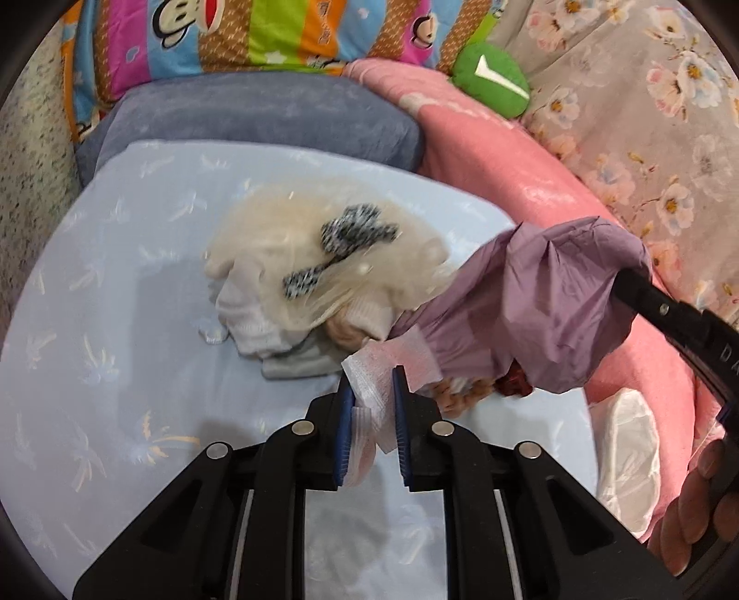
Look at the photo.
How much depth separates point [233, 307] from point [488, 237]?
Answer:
21.3 cm.
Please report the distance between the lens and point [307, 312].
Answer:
16.2 cm.
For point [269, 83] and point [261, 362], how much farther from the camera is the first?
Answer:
32.9 cm.
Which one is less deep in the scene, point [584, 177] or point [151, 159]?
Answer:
Point [151, 159].
